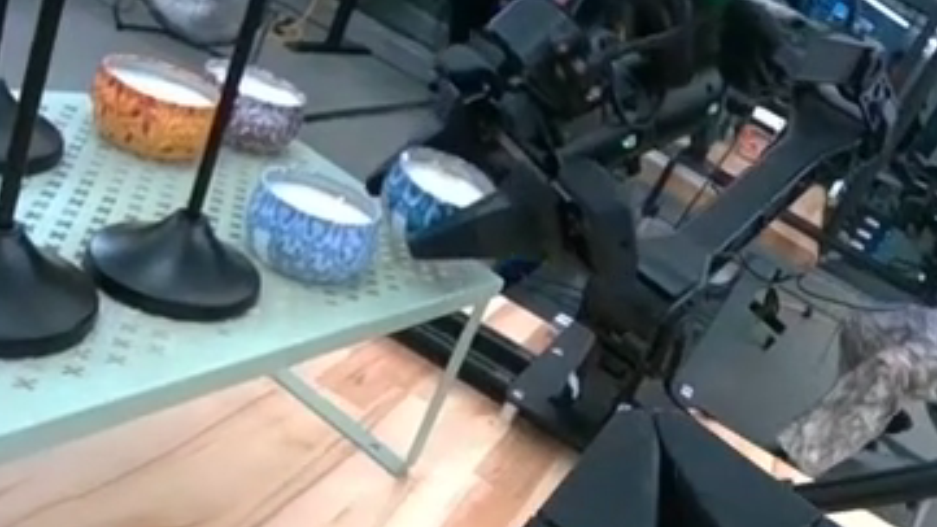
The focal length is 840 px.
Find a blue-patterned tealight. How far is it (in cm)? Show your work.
Pixel: (310, 214)
Edges: (248, 209), (375, 247)
Size in the image = √((375 − 248)² + (247 − 209)²) = 133 px
Physical size ≈ 6.8 cm
Depth = focal length × physical size ÷ size in the image = 840 × 6.8 ÷ 133 = 42.9 cm
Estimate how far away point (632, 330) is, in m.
0.666
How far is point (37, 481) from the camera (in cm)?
46.6
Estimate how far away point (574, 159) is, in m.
0.505
